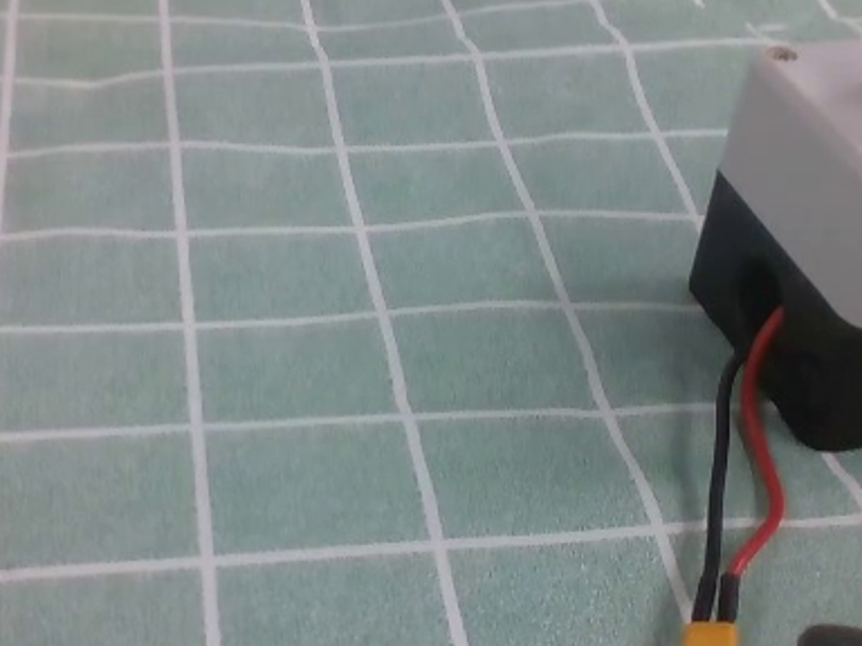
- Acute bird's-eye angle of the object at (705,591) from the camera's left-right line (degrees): 78
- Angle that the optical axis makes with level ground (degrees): 38
